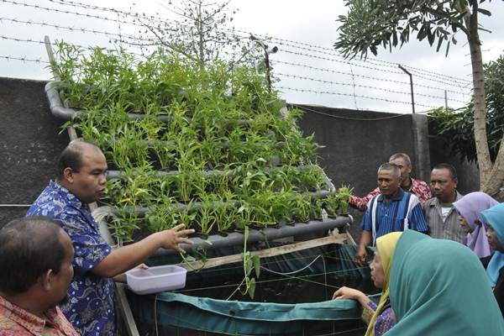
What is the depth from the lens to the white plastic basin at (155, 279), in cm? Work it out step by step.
Edge pixels: (126, 282), (186, 275)
Actual span across the view ≈ 29.0 cm
Span in pixels = √((186 - 126)² + (282 - 275)²) = 60 px
Focal length ≈ 450 px
Distance from the camera = focal length × actual span / span in pixels = 450 × 29.0 / 60 = 217.5 cm
